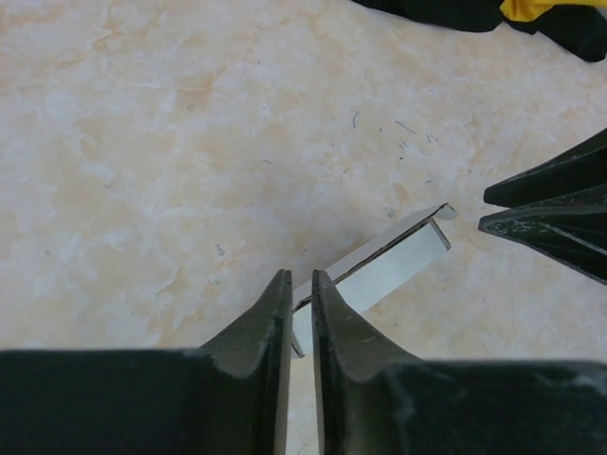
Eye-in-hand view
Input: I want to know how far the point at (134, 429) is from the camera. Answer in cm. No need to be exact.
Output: 3 cm
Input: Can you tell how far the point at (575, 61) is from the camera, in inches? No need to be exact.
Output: 21 in
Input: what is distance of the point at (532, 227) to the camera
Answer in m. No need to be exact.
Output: 0.23 m
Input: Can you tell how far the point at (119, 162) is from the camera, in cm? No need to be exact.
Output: 32 cm
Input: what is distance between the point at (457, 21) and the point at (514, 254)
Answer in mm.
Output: 294 mm
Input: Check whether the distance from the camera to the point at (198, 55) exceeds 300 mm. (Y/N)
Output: Y
